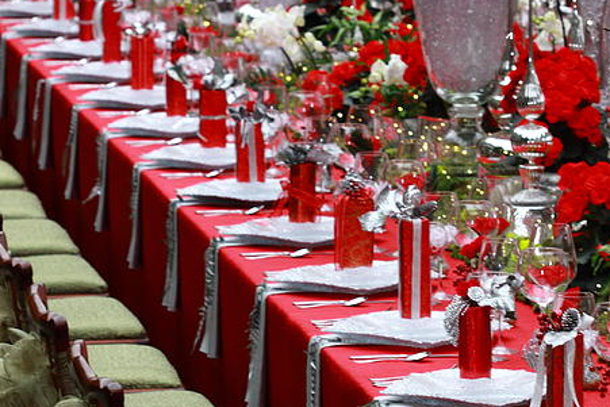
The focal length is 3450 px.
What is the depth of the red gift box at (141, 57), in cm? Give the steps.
Edges: (142, 33), (142, 89)
True size ≈ 17.4 cm
Apparent size = 89 - 33 = 56 px
Depth = focal length × true size / apparent size = 3450 × 17.4 / 56 = 1072.0 cm
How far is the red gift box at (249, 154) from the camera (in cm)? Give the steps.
Edges: (250, 119), (250, 182)
True size ≈ 14.6 cm
Apparent size = 182 - 119 = 63 px
Depth = focal length × true size / apparent size = 3450 × 14.6 / 63 = 799.5 cm
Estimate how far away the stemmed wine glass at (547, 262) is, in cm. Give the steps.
Edges: (551, 223), (543, 312)
True size ≈ 13.8 cm
Apparent size = √((551 - 543)² + (312 - 223)²) = 89 px
Depth = focal length × true size / apparent size = 3450 × 13.8 / 89 = 534.9 cm
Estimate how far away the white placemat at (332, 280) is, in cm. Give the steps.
Edges: (266, 282), (398, 274)
True size ≈ 25.1 cm
Apparent size = √((398 - 266)² + (282 - 274)²) = 132 px
Depth = focal length × true size / apparent size = 3450 × 25.1 / 132 = 656.0 cm
